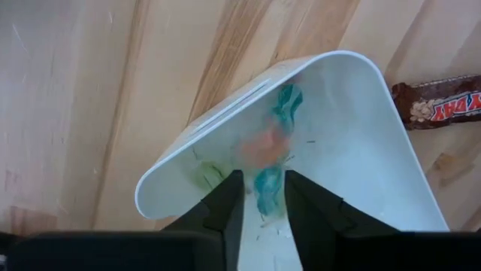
Query: What lateral offset separates the white tray at <391, 162> from the gripper's fingertips?
Result: 87 mm right
Query: how far do the fingers have to go forward to get to the white tray at <391, 162>
Result: 47 mm
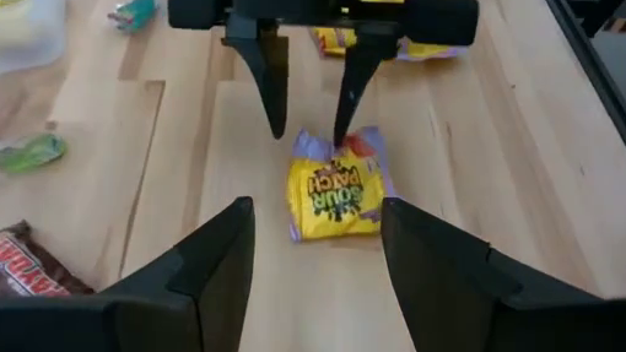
Query: What lateral offset separates the bar at <4, 264> from the gripper's fingertips?
Result: 171 mm left
Query: how far do the fingers have to go forward to get to the green sweet at <10, 153>
Result: 170 mm
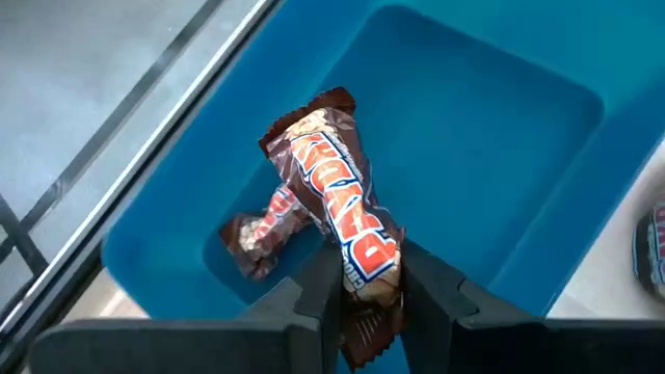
Query: What lateral offset separates the brown-red bar at <343, 212> from the gripper's fingertips?
Result: 8 mm left
